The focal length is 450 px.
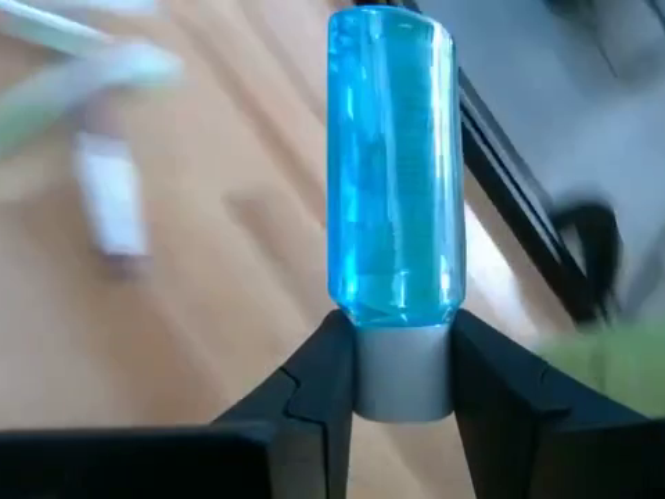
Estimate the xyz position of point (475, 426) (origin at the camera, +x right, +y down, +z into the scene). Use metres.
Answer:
(0.026, 0.032, 0.079)

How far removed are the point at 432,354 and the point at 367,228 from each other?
27 mm

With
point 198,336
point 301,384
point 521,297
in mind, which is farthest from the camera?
point 521,297

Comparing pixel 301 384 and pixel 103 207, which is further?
pixel 103 207

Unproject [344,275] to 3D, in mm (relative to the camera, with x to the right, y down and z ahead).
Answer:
(2, 5, 85)

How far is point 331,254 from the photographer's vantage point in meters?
0.09

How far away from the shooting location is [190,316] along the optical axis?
0.22m

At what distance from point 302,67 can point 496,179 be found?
161 mm

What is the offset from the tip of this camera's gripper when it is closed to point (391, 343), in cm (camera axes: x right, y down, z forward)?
(-0.7, -0.1, -2.5)

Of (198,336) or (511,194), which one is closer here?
(198,336)

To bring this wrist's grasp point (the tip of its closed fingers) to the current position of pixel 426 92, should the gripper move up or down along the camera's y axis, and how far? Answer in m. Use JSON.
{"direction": "up", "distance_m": 0.049}

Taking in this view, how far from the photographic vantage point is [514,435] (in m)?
0.06

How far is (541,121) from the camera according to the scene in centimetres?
197.2

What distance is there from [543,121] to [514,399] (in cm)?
222.3

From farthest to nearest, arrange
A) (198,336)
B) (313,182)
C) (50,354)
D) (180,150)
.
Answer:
(313,182) > (180,150) > (198,336) > (50,354)

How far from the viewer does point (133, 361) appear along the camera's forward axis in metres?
0.20

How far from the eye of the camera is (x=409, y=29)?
86 mm

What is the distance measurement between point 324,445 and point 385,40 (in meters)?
0.07

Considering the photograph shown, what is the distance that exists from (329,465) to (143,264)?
0.581 ft

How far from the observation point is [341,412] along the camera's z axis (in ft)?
0.24

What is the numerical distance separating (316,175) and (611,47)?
236.7 cm

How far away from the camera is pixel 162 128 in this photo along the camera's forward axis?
0.789ft

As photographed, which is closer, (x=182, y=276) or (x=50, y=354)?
(x=50, y=354)

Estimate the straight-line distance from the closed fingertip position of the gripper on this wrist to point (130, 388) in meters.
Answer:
0.14

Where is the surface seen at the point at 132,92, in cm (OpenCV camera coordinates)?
(-10.4, -8.2, 24.0)

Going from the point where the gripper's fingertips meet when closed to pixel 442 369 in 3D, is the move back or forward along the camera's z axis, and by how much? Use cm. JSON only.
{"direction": "back", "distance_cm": 2.2}

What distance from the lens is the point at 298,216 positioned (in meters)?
0.26
